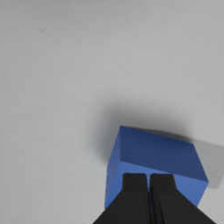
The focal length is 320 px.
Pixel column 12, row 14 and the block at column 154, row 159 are 13.7 cm apart.
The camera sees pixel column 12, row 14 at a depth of 22.0 cm.
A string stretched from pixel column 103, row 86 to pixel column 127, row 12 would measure 5.6 cm.
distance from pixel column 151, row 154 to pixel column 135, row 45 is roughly 7.7 cm
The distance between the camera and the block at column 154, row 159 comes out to 22.0 cm.
